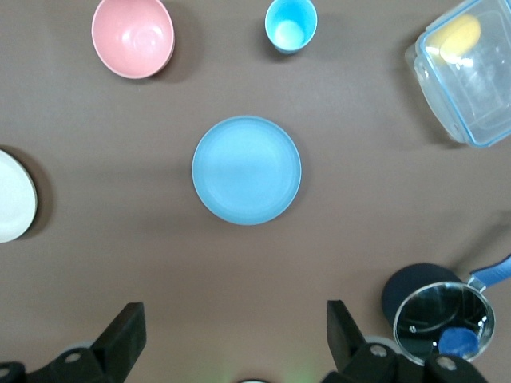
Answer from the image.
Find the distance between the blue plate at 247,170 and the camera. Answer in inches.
Approximately 22.9 in
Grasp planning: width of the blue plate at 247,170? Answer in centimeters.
Approximately 20.2 cm
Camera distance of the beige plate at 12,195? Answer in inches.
Approximately 23.8 in
